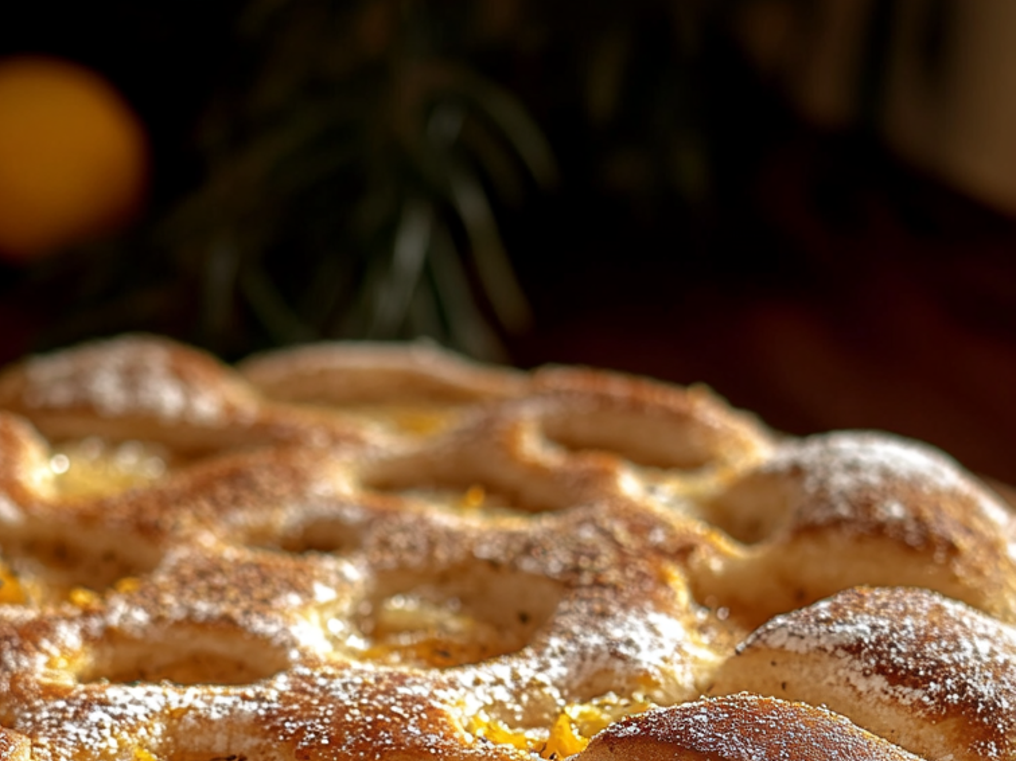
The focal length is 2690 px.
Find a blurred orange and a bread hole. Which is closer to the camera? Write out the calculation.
Blurred orange: at (38, 155), depth: about 83.1 cm
Bread hole: at (446, 619), depth: about 55.1 cm
Compare the depths: 55.1 < 83.1
Closer to the camera: bread hole
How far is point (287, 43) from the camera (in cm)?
82.3
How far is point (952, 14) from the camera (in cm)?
87.3
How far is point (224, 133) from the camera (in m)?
0.846
